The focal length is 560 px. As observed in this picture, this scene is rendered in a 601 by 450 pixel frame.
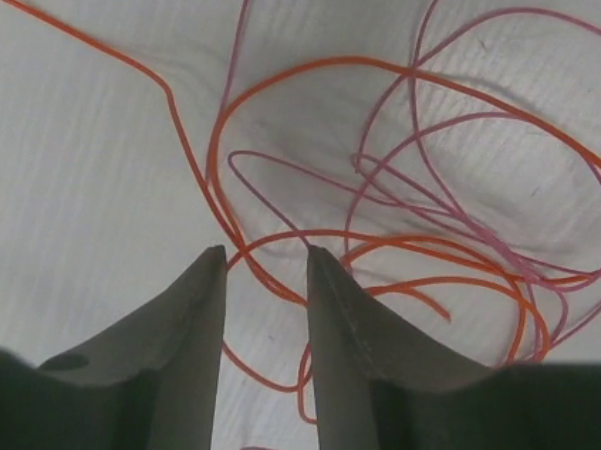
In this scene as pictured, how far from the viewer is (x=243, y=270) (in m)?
0.194

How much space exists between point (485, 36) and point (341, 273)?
0.282 ft

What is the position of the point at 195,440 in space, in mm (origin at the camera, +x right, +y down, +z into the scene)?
(-18, 36, 92)

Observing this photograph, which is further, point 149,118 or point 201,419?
point 149,118

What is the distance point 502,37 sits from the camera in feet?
0.521

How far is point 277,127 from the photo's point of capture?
17.4 centimetres

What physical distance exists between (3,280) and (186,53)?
11.4 centimetres

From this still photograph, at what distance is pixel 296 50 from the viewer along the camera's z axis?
0.539 feet

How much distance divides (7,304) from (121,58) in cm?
10.9

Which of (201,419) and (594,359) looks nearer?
(201,419)

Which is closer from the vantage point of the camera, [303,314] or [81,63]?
[81,63]

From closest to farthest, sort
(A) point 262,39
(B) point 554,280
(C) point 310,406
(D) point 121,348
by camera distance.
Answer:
(D) point 121,348, (A) point 262,39, (B) point 554,280, (C) point 310,406

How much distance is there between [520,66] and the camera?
0.161m

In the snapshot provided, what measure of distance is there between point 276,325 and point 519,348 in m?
0.084

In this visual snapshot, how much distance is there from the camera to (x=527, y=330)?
19.4cm

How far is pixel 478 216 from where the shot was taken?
7.08 inches

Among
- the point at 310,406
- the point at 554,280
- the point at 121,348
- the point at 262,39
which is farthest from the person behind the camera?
the point at 310,406

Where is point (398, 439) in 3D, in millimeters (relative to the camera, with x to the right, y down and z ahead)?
(9, 20, 52)

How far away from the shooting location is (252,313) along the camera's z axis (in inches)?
7.90

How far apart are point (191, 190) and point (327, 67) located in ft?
0.198

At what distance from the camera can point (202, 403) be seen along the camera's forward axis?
0.336 ft

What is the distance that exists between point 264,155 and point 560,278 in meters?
0.104

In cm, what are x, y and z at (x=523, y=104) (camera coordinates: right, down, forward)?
(6.5, -3.6, 16.6)
